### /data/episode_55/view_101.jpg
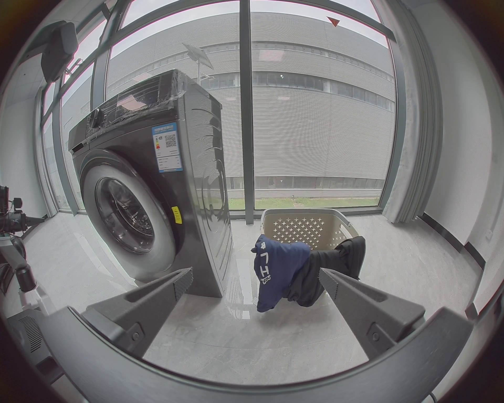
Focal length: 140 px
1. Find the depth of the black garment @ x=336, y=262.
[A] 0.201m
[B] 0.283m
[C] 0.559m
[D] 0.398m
D
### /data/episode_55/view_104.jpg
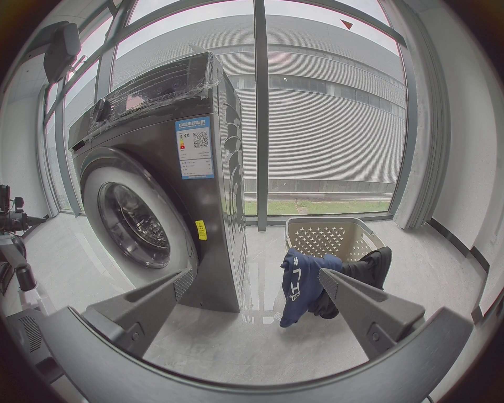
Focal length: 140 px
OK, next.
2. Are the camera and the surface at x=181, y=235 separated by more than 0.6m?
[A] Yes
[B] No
B
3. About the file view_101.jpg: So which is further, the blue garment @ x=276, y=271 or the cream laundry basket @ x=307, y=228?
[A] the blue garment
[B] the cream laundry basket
B
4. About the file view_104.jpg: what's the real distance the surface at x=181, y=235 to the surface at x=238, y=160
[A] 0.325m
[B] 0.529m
A
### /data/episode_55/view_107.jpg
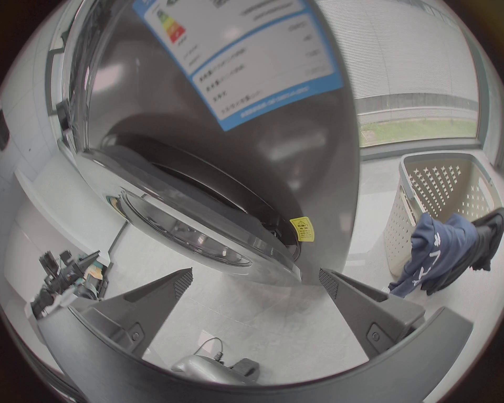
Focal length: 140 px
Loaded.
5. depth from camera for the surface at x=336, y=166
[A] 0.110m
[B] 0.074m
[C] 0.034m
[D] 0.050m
B
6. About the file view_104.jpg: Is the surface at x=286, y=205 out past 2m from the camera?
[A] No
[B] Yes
A
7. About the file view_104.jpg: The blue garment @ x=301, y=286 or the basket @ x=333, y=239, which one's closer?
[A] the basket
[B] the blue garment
B
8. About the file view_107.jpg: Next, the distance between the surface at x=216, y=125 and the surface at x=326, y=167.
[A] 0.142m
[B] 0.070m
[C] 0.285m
B
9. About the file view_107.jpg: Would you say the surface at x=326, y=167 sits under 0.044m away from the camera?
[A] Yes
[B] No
B
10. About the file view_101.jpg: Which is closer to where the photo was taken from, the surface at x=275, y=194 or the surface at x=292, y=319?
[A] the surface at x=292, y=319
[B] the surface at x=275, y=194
A
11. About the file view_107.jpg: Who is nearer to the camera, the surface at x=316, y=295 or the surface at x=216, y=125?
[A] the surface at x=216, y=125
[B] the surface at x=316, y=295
A
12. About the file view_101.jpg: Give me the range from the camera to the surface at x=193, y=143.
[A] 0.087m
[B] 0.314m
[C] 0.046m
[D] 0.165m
B
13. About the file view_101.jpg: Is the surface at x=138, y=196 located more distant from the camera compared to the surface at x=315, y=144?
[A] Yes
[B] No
B
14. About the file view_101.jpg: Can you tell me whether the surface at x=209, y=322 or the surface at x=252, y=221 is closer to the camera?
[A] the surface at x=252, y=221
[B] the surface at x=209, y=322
B
